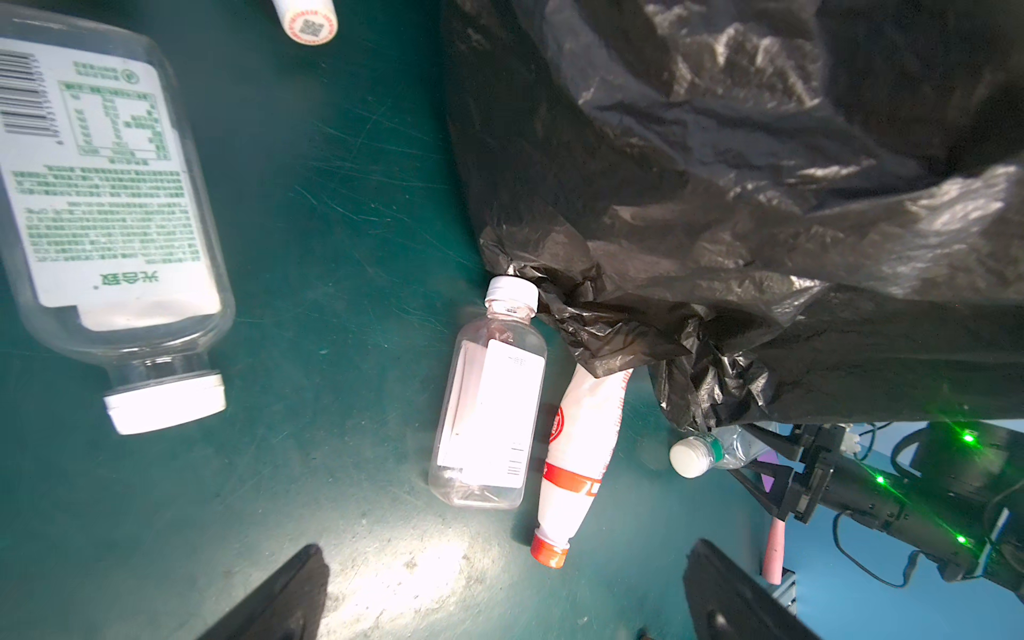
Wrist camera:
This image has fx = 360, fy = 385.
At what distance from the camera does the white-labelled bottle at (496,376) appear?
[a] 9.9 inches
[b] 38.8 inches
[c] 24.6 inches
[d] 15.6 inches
a

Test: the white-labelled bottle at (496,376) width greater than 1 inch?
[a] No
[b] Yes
b

